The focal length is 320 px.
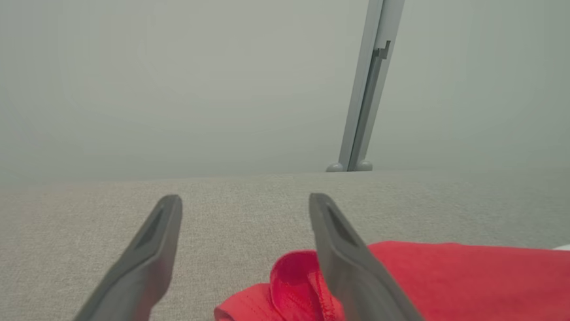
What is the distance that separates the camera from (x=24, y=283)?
209 mm

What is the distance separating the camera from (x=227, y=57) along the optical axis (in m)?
0.595

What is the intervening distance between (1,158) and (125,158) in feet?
0.752

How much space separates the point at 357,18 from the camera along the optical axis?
0.632 meters

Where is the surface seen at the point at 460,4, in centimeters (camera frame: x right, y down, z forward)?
(34.0, -30.3, 67.1)

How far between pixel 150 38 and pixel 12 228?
0.391 meters

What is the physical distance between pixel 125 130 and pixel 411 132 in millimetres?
625

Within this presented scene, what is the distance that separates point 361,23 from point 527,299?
565mm

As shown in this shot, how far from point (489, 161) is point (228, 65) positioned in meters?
0.693

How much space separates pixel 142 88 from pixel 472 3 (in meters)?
0.658

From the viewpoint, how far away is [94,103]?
1.844 feet

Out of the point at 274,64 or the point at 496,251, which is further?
the point at 274,64

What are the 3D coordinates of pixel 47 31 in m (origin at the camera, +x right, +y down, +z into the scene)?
(-0.389, -0.214, 0.494)

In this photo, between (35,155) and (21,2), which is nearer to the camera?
(21,2)

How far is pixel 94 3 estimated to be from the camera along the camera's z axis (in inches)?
19.68

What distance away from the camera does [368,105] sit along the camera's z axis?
2.390 ft

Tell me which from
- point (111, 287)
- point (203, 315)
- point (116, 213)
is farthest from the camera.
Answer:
point (116, 213)

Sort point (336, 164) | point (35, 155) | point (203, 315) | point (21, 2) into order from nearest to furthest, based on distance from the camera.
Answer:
point (203, 315), point (21, 2), point (35, 155), point (336, 164)

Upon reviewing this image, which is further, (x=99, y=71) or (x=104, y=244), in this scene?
(x=99, y=71)

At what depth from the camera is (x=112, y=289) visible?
6.3 cm

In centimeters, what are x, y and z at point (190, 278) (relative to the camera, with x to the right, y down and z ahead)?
(-7.1, 8.8, 23.0)

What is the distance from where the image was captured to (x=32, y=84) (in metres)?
0.518

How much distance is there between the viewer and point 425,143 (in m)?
0.804
